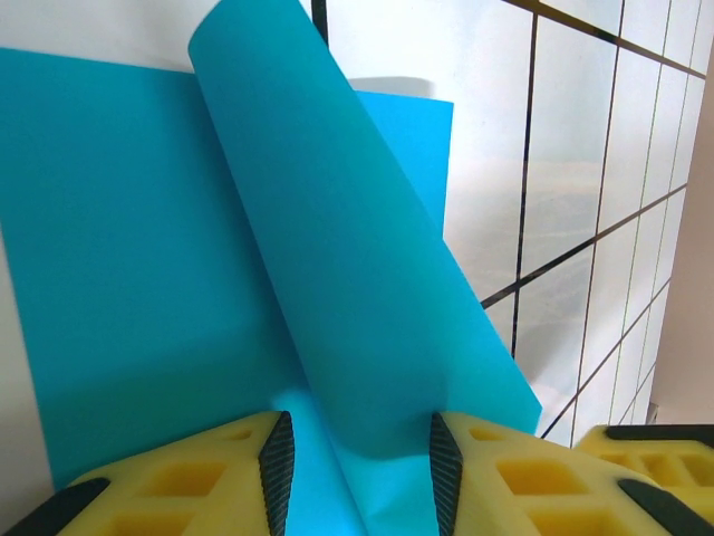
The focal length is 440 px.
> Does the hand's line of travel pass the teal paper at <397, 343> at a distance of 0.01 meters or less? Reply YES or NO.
NO
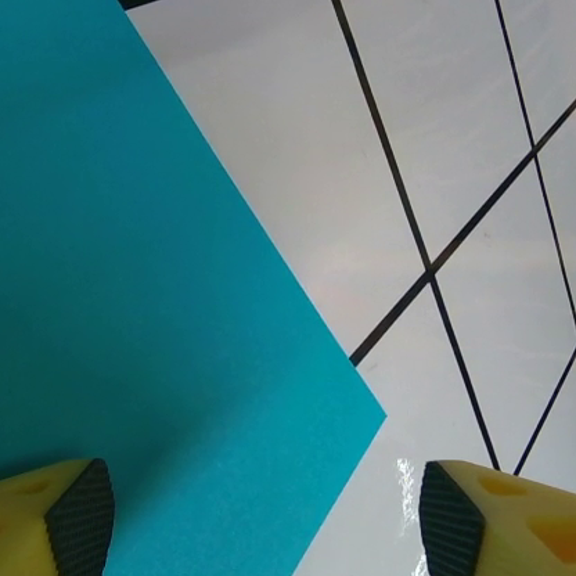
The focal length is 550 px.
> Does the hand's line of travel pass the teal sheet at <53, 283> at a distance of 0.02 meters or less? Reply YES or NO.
NO
